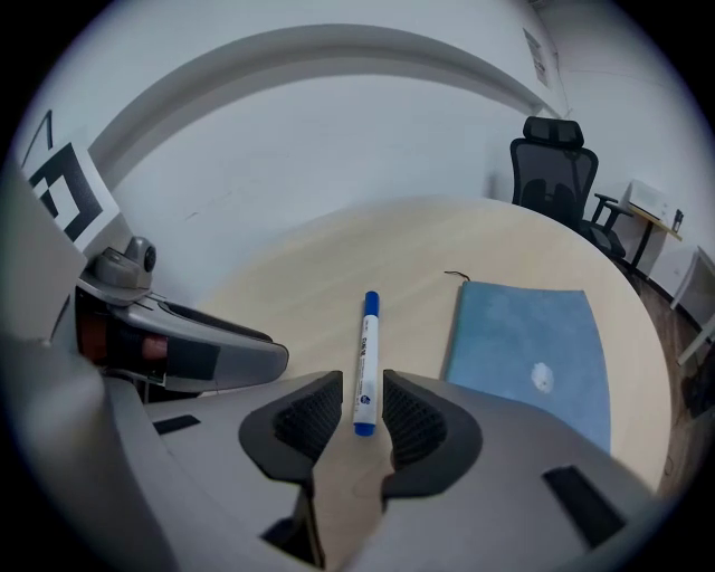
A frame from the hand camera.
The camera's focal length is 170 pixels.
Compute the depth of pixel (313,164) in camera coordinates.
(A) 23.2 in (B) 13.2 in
(A) 23.2 in
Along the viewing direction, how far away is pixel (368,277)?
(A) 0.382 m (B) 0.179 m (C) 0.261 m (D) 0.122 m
(C) 0.261 m
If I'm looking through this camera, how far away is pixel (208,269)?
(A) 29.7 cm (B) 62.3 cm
(B) 62.3 cm
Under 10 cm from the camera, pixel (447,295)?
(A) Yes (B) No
(B) No
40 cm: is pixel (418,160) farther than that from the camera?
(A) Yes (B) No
(A) Yes
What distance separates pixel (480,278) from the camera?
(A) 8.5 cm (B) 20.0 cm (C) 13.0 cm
(B) 20.0 cm
